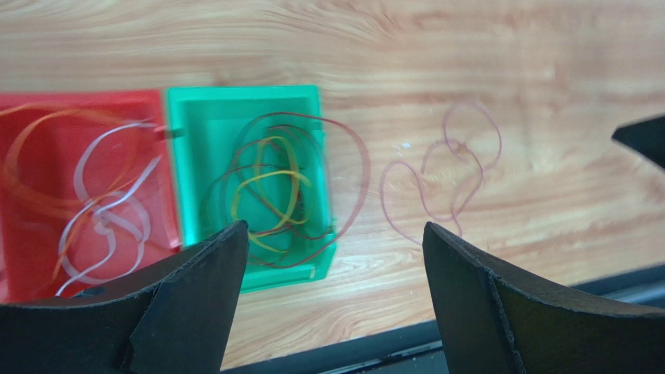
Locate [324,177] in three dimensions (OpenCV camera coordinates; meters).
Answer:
(-0.010, -0.010, 0.287)

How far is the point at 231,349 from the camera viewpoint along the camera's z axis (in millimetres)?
340

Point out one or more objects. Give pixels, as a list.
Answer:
- bins (335, 226)

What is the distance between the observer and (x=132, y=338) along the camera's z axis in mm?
65

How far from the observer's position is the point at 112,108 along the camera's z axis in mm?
251

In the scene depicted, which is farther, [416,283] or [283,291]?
[416,283]

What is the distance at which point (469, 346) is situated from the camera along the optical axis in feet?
0.32

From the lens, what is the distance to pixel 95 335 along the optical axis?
5.5 cm

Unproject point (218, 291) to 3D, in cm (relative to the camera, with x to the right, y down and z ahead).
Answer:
(-3.9, 3.4, 11.2)

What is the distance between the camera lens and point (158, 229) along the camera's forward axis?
0.32 m

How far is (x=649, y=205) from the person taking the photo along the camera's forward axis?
506mm

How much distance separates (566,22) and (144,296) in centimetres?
58.9

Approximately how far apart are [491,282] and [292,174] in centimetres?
27.4

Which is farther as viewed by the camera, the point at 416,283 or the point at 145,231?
the point at 416,283

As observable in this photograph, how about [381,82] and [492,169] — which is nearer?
[381,82]

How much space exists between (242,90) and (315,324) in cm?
25.0

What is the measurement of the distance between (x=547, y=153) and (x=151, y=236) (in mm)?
489

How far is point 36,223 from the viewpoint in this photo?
0.26 metres
